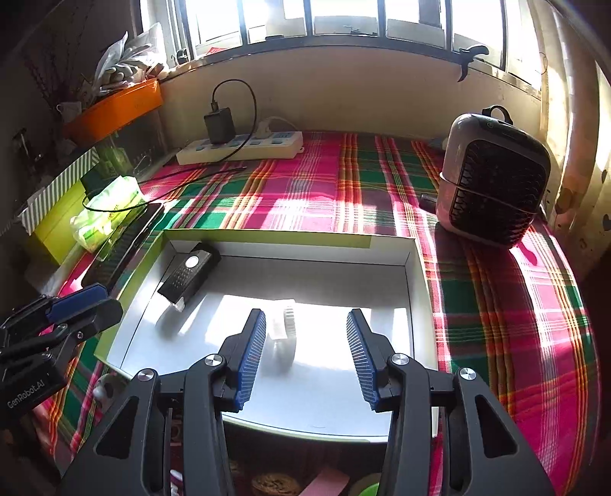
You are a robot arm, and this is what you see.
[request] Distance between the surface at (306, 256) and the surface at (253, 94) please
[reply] Estimated: 41.1 centimetres.
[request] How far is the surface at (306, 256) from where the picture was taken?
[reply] Approximately 20.7 centimetres.
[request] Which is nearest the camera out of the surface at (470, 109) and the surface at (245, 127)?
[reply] the surface at (470, 109)
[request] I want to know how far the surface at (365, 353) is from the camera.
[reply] I'd estimate 8.4 centimetres.
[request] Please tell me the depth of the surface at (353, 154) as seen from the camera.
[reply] Estimated at 36.8 centimetres.
